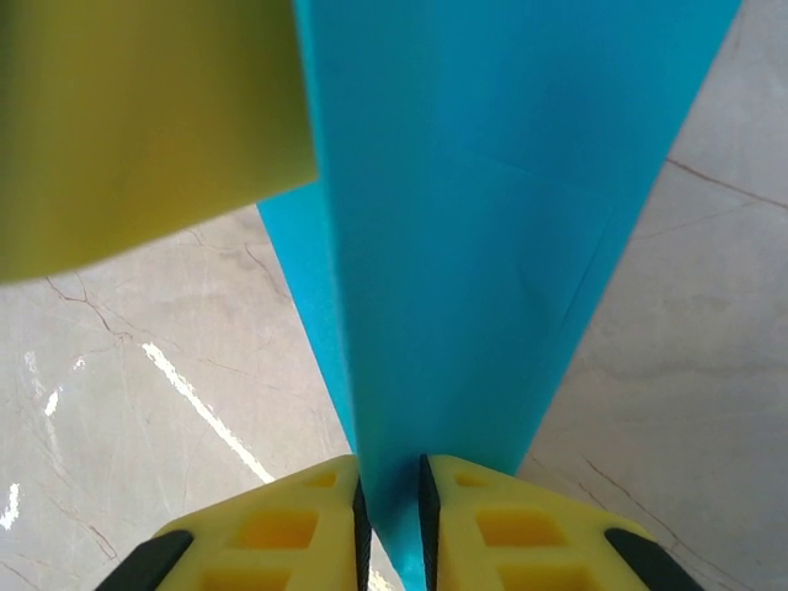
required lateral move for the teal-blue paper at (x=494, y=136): right
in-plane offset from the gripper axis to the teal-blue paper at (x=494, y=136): right 0.017 metres, up 0.061 metres
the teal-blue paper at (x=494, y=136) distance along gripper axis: 0.019 metres
